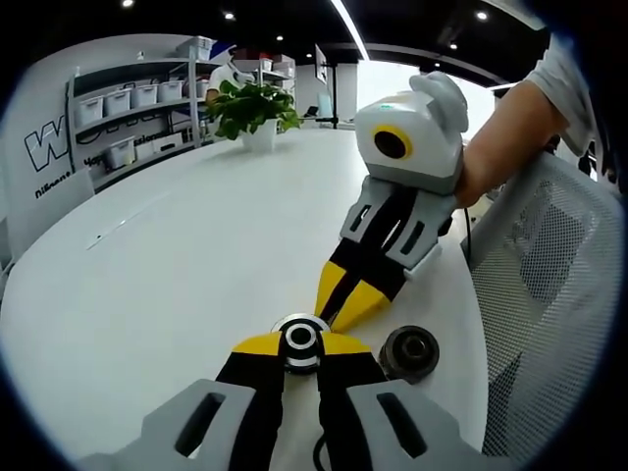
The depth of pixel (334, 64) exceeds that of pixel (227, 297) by 1.33 metres.
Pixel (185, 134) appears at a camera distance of 2.18 metres.
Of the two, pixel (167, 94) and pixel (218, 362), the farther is pixel (167, 94).
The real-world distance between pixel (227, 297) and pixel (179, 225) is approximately 0.19 metres.
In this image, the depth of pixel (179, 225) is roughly 0.28 metres.
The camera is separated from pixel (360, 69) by 3.82 metres.
